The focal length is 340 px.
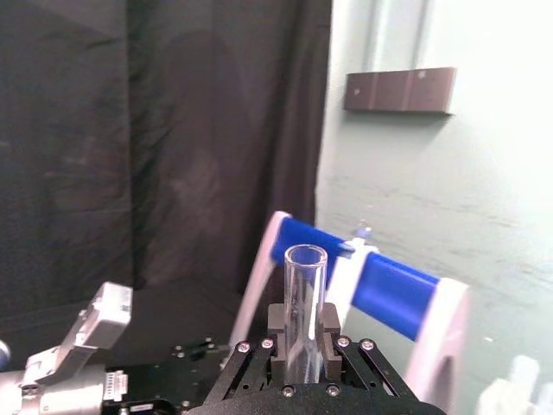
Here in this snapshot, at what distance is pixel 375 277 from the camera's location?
39.7 cm

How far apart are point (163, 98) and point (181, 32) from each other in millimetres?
136

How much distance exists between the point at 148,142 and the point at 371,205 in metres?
0.539

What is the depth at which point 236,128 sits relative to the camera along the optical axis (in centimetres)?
81.2

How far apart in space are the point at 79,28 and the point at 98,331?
0.540m

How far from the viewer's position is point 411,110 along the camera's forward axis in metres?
0.720

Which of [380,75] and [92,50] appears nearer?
[92,50]

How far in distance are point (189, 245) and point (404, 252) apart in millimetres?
513

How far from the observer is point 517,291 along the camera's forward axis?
62.7cm

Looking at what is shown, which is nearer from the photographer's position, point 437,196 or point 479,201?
point 479,201

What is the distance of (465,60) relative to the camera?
656mm

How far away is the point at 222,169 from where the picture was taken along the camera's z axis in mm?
821

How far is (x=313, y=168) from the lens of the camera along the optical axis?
36.45 inches

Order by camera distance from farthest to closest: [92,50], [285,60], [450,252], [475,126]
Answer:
[285,60] → [450,252] → [475,126] → [92,50]

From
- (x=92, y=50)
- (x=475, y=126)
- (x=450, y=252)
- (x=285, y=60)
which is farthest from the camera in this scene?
(x=285, y=60)

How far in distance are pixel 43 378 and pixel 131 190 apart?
0.456 metres

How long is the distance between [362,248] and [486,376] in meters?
0.523

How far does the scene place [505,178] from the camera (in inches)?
24.61

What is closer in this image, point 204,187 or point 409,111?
point 409,111

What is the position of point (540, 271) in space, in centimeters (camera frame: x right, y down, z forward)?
(47.0, 11.3, 59.9)

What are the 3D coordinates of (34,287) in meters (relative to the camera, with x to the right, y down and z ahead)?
(-0.461, 0.152, 0.645)

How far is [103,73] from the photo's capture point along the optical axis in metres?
0.613

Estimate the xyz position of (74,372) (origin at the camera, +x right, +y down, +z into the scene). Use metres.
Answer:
(-0.182, 0.148, 0.304)
